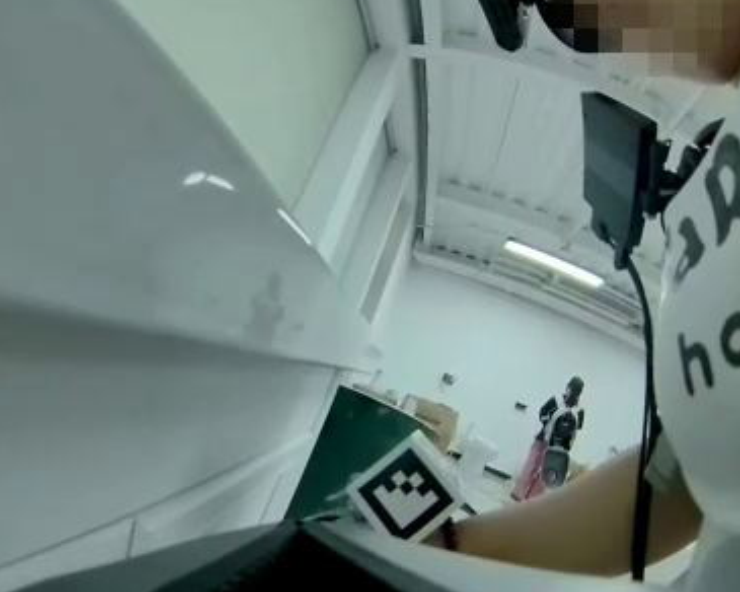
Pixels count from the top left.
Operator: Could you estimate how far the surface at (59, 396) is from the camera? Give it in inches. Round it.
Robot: 2 inches or so.
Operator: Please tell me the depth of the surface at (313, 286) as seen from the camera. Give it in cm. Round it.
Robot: The depth is 13 centimeters.
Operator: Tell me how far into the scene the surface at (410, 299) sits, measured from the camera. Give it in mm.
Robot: It's about 4297 millimeters away.
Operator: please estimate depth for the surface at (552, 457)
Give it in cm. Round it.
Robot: About 256 centimeters.
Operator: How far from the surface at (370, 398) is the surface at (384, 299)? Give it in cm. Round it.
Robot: It comes to 250 centimeters.
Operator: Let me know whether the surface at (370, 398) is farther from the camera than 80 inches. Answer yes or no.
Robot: No.
